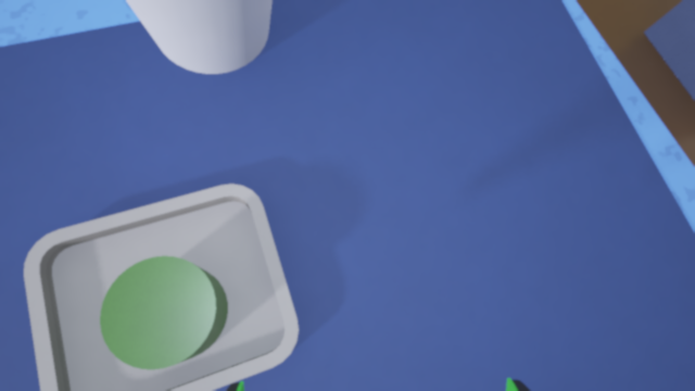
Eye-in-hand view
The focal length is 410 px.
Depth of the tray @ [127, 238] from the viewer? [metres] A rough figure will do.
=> 0.19
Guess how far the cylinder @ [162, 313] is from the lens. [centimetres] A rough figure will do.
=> 15
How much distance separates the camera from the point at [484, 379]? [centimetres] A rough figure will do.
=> 19
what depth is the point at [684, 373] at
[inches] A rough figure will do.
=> 8
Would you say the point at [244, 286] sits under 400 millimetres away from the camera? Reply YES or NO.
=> YES
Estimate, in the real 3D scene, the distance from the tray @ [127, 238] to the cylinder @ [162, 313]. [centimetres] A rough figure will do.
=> 5
